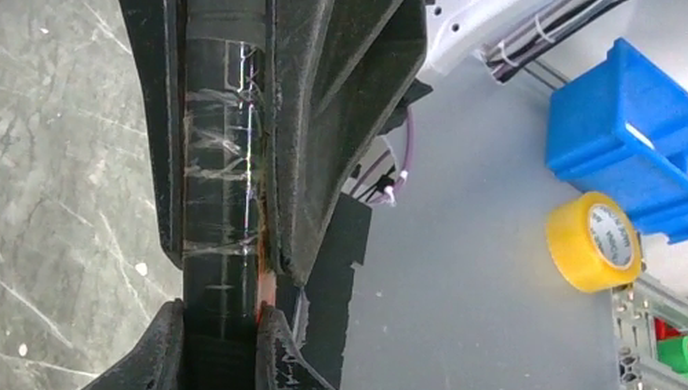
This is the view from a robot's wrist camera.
1. How far off is point (663, 210) from whoever took this picture?
~834 mm
2. How far off is point (480, 126) from whoever took this picture?
~780 mm
3. How far off is point (32, 117) from whoever took this picture?
~439 mm
4. How far off is point (659, 382) from whoever took this picture?
~757 mm
5. How far off is point (625, 6) from whoever took this picture?
~936 mm
